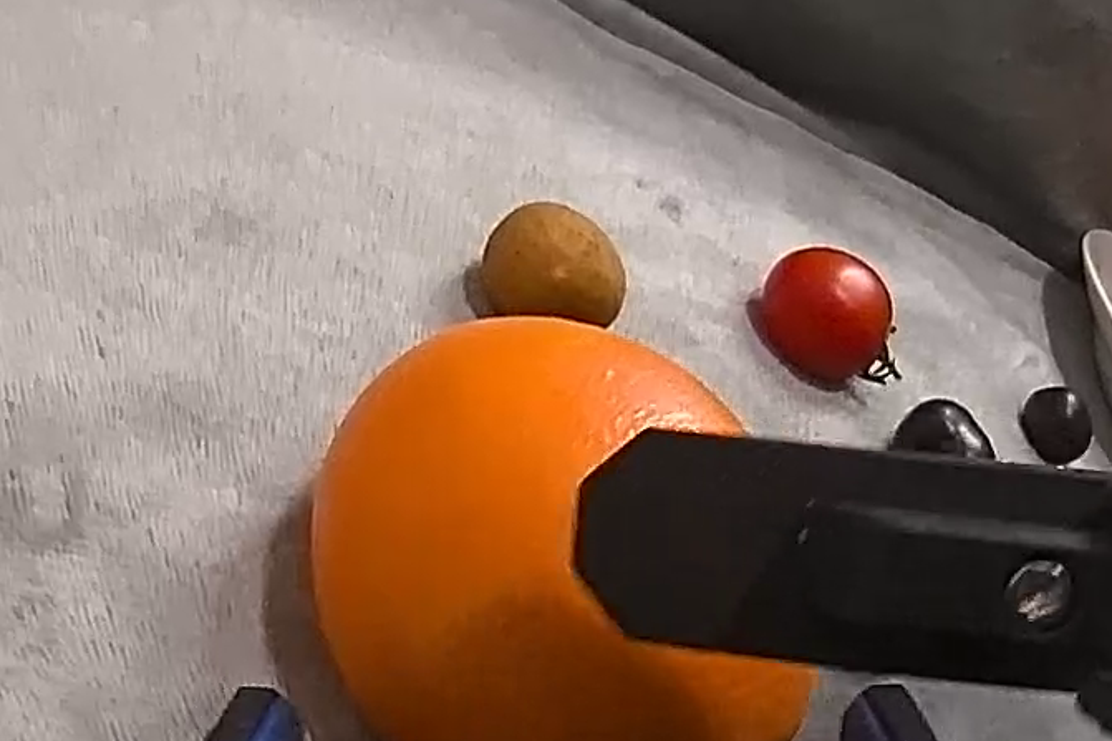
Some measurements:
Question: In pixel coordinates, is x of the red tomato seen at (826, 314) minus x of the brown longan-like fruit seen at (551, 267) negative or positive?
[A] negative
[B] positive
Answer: B

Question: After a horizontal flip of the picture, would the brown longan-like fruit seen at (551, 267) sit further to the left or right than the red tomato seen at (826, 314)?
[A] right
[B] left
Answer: A

